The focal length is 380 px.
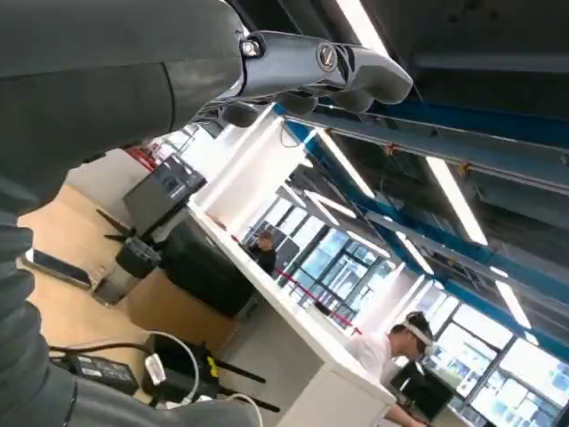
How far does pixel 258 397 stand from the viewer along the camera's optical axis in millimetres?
814

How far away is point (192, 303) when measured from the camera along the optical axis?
0.875m

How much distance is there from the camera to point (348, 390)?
60.5 cm

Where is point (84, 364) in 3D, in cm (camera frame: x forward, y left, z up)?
(52.8, 27.4, -20.7)

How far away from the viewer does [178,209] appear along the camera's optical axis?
4.200 ft

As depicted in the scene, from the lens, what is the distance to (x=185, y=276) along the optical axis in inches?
34.05

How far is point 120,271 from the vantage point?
82.1cm

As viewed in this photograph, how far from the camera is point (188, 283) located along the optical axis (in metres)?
0.867

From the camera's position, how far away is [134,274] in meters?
0.824

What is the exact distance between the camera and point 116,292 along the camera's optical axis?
0.823 m
